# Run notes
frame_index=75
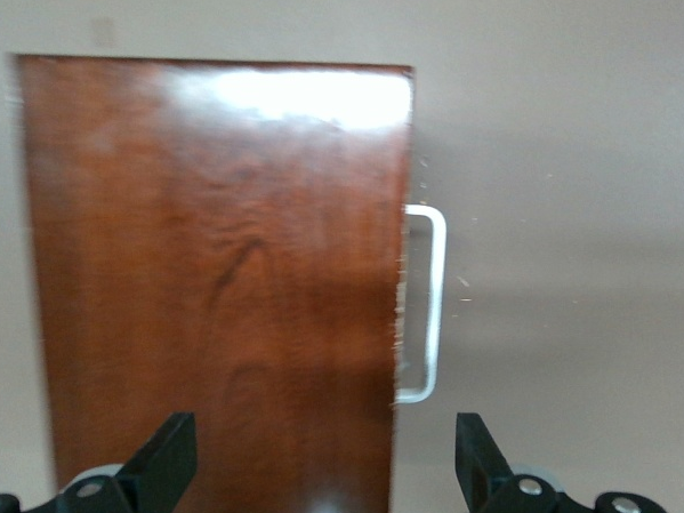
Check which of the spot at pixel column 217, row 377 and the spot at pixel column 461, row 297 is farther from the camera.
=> the spot at pixel column 461, row 297
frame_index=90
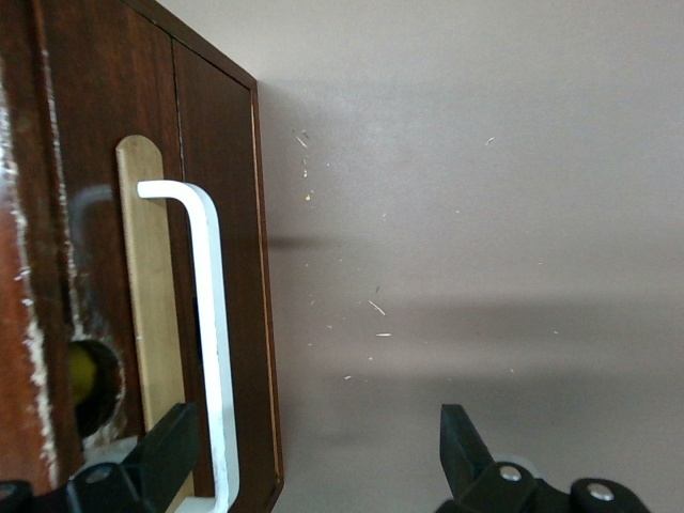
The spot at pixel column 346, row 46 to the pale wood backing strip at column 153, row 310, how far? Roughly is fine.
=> about 24cm
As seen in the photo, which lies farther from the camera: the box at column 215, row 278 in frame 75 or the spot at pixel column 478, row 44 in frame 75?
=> the spot at pixel column 478, row 44 in frame 75
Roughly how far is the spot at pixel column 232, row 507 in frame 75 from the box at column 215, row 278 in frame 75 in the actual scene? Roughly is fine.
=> about 18cm
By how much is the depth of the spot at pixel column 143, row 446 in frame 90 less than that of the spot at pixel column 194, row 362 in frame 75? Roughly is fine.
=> 20cm
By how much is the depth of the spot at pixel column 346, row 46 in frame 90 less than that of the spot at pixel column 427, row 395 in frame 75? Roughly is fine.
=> 22cm
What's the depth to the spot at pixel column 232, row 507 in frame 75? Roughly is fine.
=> about 33cm
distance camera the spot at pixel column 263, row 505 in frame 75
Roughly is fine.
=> about 33cm
